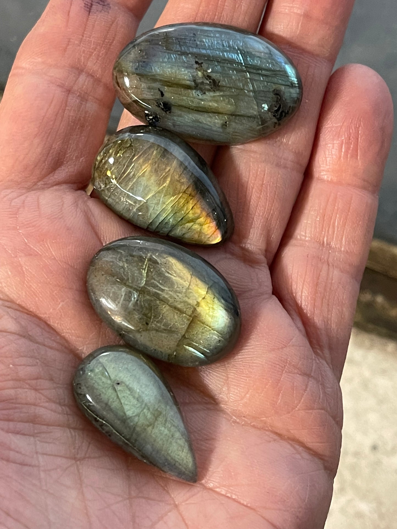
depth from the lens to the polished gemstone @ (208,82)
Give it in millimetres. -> ~167 mm
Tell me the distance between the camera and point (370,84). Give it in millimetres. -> ~178 mm
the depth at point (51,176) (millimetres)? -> ~166 mm
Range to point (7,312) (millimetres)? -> ~149 mm
